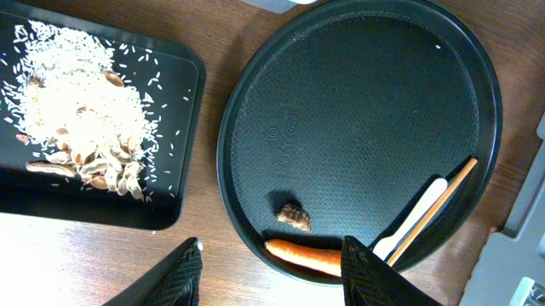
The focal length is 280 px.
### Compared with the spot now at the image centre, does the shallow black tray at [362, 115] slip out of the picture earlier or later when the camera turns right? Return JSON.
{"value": "later"}

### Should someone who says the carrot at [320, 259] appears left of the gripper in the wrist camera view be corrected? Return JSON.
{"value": "yes"}

